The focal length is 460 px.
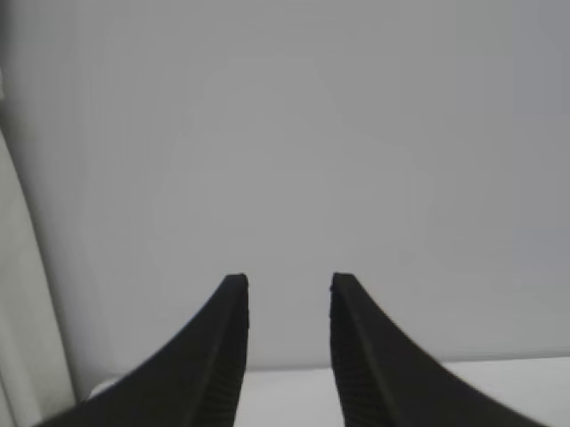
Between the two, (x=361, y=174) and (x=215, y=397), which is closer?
(x=215, y=397)

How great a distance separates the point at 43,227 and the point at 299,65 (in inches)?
13.39

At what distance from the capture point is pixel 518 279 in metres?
0.582

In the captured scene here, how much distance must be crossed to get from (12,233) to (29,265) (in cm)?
4.5

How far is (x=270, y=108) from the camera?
1.604 feet

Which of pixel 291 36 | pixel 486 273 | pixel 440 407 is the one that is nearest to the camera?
pixel 440 407

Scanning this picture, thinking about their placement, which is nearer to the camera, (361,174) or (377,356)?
(377,356)

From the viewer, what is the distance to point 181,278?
554 mm

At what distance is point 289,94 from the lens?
485mm

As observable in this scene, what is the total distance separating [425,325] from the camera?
604mm

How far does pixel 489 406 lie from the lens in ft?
0.216

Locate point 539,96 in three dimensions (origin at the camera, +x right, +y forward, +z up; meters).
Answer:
(0.265, 0.494, 0.112)

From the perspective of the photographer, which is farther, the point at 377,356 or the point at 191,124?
the point at 191,124

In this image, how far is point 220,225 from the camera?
0.533 m

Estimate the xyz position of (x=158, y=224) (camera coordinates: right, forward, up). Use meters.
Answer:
(-0.152, 0.530, -0.026)

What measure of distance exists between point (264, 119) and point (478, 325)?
389 mm

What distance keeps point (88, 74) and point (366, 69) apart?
0.286 meters

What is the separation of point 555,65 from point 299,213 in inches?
12.27

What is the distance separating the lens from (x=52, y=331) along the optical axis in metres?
0.538

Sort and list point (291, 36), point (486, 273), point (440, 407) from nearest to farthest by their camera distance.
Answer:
point (440, 407)
point (291, 36)
point (486, 273)

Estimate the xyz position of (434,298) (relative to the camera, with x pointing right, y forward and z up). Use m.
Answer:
(0.183, 0.588, -0.123)

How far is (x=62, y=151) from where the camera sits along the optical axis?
0.499 m

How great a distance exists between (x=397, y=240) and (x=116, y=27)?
1.260 ft
